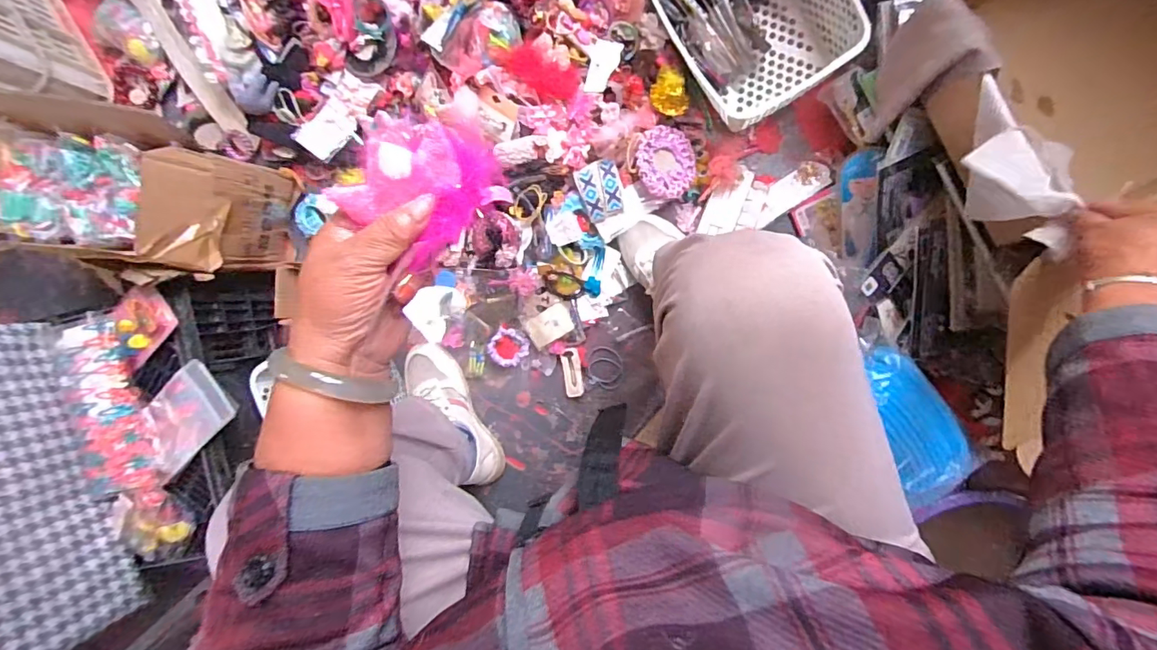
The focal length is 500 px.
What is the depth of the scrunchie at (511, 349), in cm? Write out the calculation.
Edge pixels: (486, 347), (530, 347)
Actual size ≈ 6.8 cm
Size in pixels = 530 - 486 = 44 px
Depth = focal length × actual size / size in pixels = 500 × 6.8 / 44 = 77.3 cm
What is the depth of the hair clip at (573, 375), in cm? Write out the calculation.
Edge pixels: (567, 347), (576, 398)
Actual size ≈ 8.1 cm
Size in pixels = √((576 - 567)² + (398 - 347)²) = 52 px
Depth = focal length × actual size / size in pixels = 500 × 8.1 / 52 = 77.9 cm
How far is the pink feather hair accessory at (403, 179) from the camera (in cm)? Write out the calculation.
Edge pixels: (462, 122), (363, 226)
Actual size ≈ 8.5 cm
Size in pixels = √((462 - 363)² + (226 - 122)²) = 144 px
Depth = focal length × actual size / size in pixels = 500 × 8.5 / 144 = 29.5 cm
